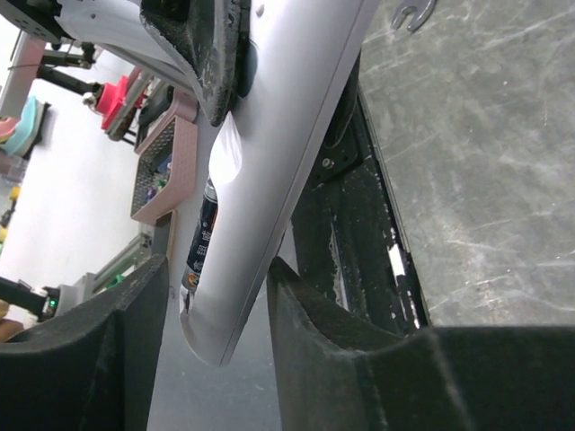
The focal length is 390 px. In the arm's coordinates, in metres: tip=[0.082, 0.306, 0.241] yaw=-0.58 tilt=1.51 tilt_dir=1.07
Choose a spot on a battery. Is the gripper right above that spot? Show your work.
Battery: pixel (196, 253)
Going straight down, the gripper lands at: (487, 357)
Offset right in the image ≈ 0.010 m (as if seen from straight overhead; perspective puts the point's pixel left of the landing spot)
Offset up in the image ≈ -0.006 m (as if seen from straight overhead; perspective puts the point's pixel above the landing spot)
Image right, in the arm's axes = (cos(yaw), sin(yaw)) = (cos(-0.58), sin(-0.58)) = (0.836, -0.548)
Image up, in the arm's axes = (-sin(yaw), cos(yaw)) = (0.548, 0.836)
Move = offset right × image right + offset up × image up = 0.010 × (0.836, -0.548) + (-0.006) × (0.548, 0.836) = (0.005, -0.010) m
Goal = tip + move = (0.082, 0.306) + (0.005, -0.010) = (0.087, 0.296) m
Distance to move = √(0.005² + (-0.010)²) = 0.011 m
Lined up (within 0.02 m)? 0.011 < 0.02, so yes
